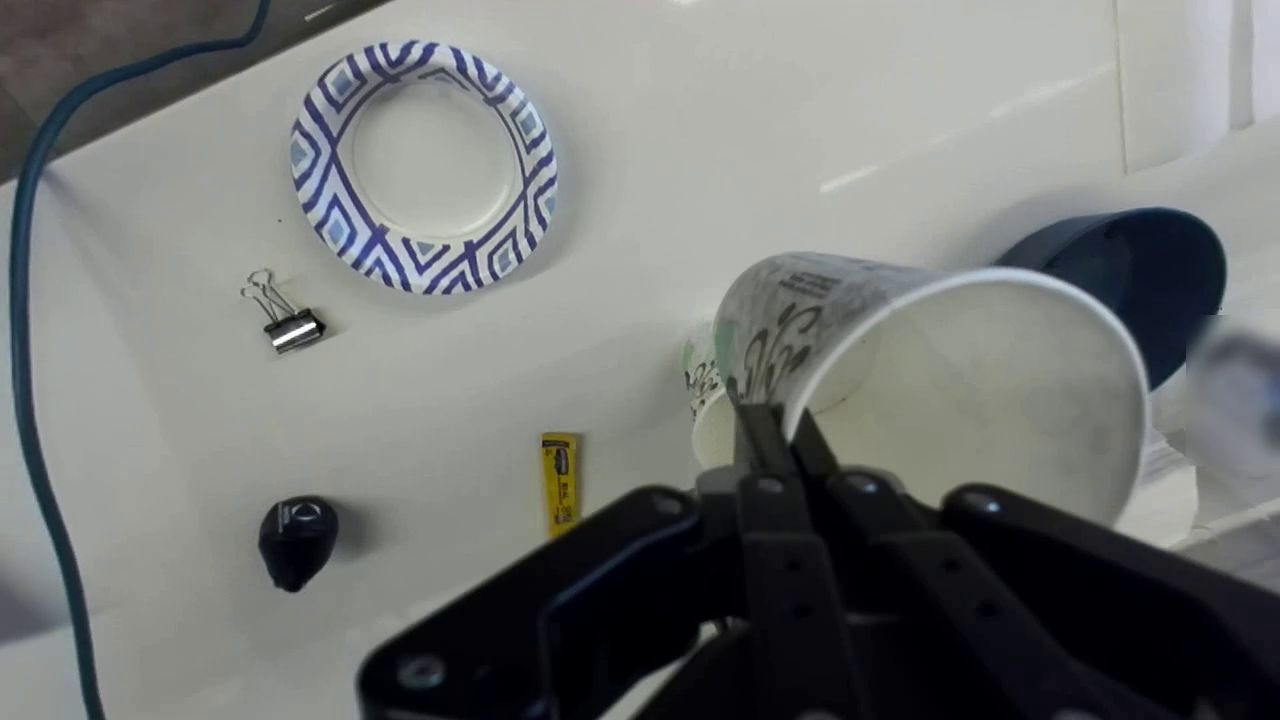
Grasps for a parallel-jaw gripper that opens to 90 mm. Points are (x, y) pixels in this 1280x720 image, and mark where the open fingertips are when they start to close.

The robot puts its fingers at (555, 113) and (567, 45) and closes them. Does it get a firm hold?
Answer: No

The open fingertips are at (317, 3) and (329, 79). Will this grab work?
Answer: No

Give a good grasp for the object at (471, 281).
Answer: [[287, 104], [367, 138]]

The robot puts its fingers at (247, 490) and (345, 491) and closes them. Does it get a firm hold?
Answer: No

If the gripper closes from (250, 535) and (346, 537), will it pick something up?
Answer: Yes

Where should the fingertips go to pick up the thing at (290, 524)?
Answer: [[246, 523], [347, 545]]

